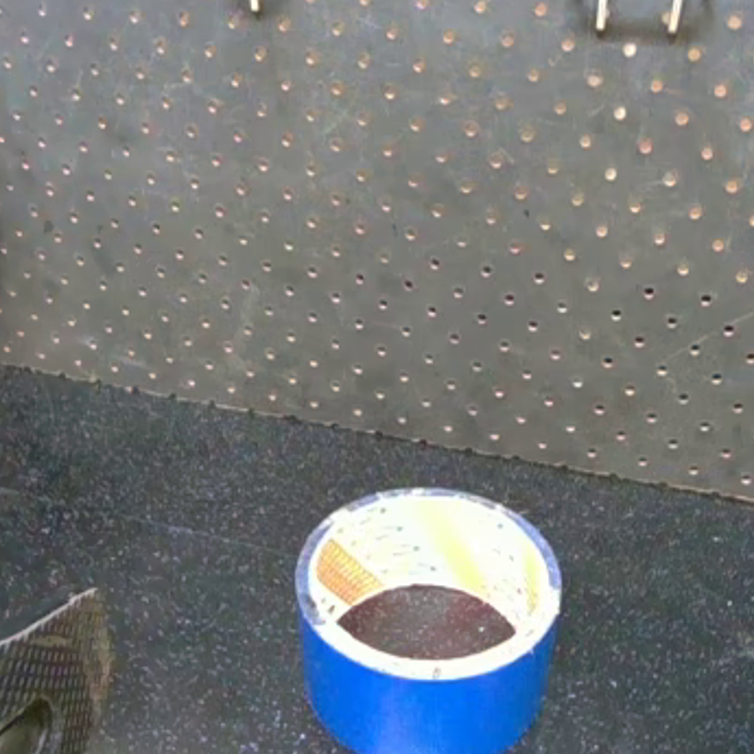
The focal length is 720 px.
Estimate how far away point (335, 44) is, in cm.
32.3
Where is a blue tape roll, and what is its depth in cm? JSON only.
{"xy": [411, 709], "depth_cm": 22.1}
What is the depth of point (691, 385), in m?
0.35
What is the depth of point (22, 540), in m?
0.32
